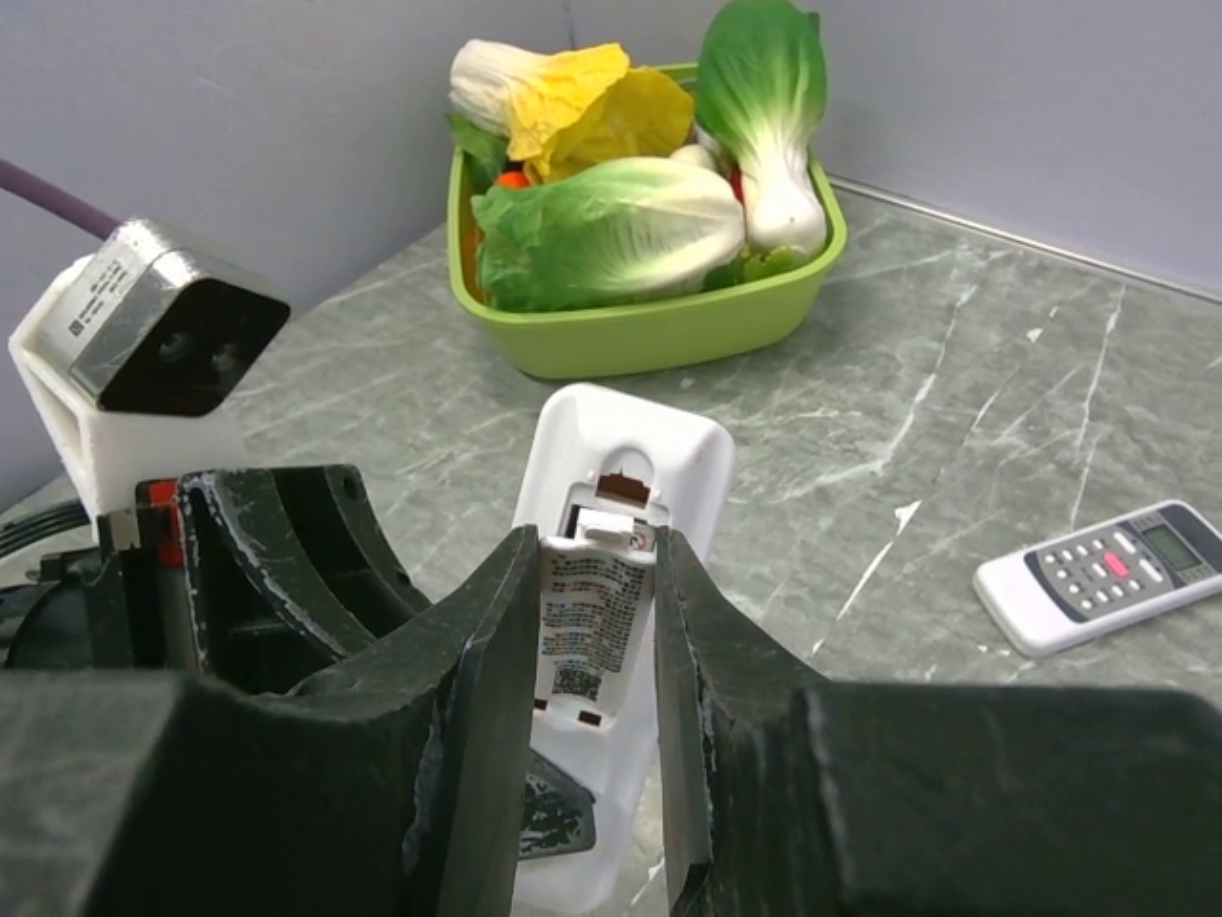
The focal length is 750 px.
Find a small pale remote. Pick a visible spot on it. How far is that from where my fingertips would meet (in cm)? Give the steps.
Where the fingertips would meet: pixel (598, 547), depth ≈ 14.9 cm
Small pale remote: pixel (1058, 593), depth ≈ 38.8 cm
Ahead = object depth - fingertip depth = 38.8 - 14.9 = 23.9 cm
Right of the fingertips ≈ 23.2 cm
Down from the fingertips ≈ 5.4 cm
Straight-line distance = √(ahead² + right² + down²) = √(23.9² + 23.2² + 5.4²) = 33.7 cm
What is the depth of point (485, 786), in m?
0.087
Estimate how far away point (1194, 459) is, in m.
0.453
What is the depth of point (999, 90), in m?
0.569
